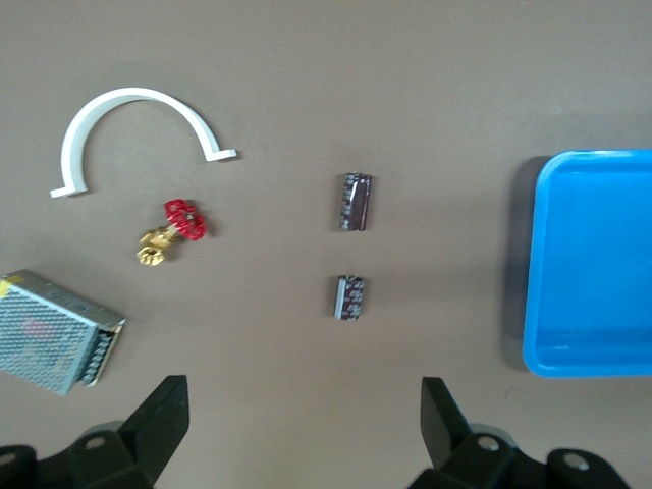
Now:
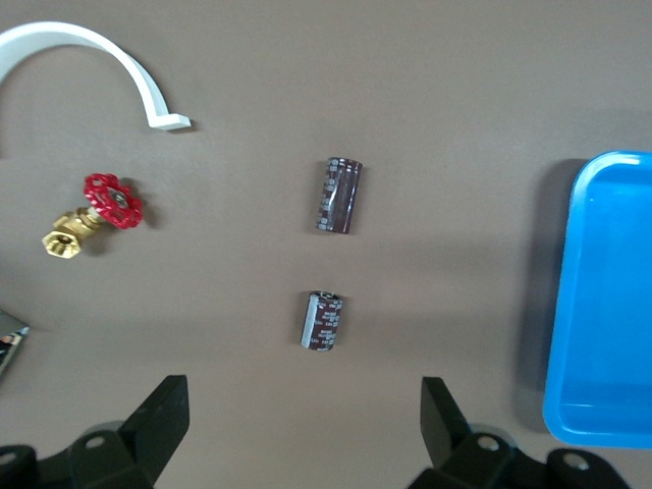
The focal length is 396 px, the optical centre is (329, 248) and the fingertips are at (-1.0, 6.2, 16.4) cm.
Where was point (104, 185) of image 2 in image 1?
[178, 209]
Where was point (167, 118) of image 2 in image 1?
[220, 153]
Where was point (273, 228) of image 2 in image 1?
[306, 230]
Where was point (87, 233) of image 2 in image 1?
[167, 245]
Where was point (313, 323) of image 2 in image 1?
[342, 300]
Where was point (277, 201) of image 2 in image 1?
[307, 208]
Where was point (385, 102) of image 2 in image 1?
[386, 124]
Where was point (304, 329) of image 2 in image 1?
[335, 306]
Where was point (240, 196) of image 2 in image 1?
[279, 206]
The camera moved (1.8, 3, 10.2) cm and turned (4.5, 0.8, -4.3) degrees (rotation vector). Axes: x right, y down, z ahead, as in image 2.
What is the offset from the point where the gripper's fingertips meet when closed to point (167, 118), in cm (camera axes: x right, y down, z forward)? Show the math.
Same point in image 1: (220, 153)
Lens distortion: small
With the camera's turn undone = (220, 153) rotated by (-4.5, -0.8, 4.3) degrees = (222, 177)
Parallax in y = 177 − 118 = 59 px
Pixels from centre = 177 − 248 = -71 px
Depth = (focal length × move down − pixels from centre × move ahead) / parallax = (396 × 3 − (-71) × 10.2) / 59 = (1188 − (-724.2)) / 59 = 1912.2 / 59 = 32.4 cm
Right of the camera = (x − centre x) × depth / focal length = (167 − 329) × 32.4 / 396 = -13.3 cm
Down from the camera = (y − centre y) × depth / focal length = (118 − 248) × 32.4 / 396 = -10.6 cm
Offset = (right, down, depth) − fingertips = (-13.3, -10.6, 32.4) − (-1.0, 6.2, 16.4) = (-12.3, -16.8, 16.0) cm
Between the fingers? no
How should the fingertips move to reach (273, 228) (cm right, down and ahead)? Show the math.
Same point in image 1: (306, 230)
Lens distortion: small
With the camera's turn undone = (306, 230) rotated by (-4.5, -0.8, 4.3) degrees = (301, 259)
Parallax in y = 259 − 228 = 31 px
Pixels from centre = 259 − 248 = 11 px
Depth = (focal length × move down − pixels from centre × move ahead) / parallax = (396 × 3 − 11 × 10.2) / 31 = (1188 − 112.2) / 31 = 1075.8 / 31 = 34.7 cm
Right of the camera = (x − centre x) × depth / focal length = (273 − 329) × 34.7 / 396 = -4.9 cm
Down from the camera = (y − centre y) × depth / focal length = (228 − 248) × 34.7 / 396 = -1.8 cm
Offset = (right, down, depth) − fingertips = (-4.9, -1.8, 34.7) − (-1.0, 6.2, 16.4) = (-3.9, -8.0, 18.3) cm
Between the fingers? no
